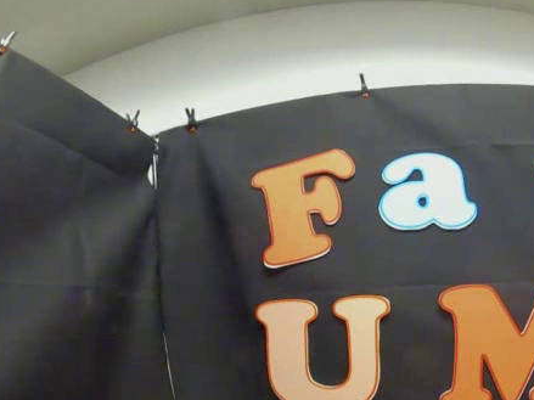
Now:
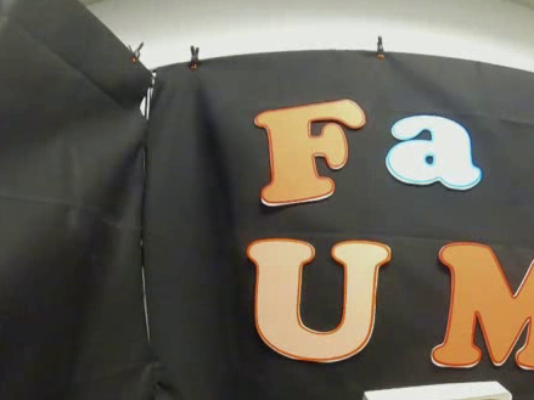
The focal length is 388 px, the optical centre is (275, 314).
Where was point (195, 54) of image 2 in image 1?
[191, 115]
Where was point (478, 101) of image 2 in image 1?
[467, 129]
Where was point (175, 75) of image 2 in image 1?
[176, 140]
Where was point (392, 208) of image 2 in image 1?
[389, 257]
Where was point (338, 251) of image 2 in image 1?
[340, 307]
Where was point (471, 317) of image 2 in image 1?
[478, 361]
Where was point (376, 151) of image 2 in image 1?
[369, 200]
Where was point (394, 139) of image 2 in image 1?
[386, 184]
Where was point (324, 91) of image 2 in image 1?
[314, 142]
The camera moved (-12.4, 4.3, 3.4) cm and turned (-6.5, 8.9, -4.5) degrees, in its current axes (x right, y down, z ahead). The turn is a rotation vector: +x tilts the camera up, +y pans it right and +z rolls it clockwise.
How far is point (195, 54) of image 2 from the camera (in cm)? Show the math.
Same point in image 1: (191, 115)
Lens distortion: too large to triangulate
Depth by eye ≈ 92.1 cm
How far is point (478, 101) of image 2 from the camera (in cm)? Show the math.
Same point in image 1: (467, 129)
Lens distortion: too large to triangulate
Depth by eye ≈ 75.4 cm
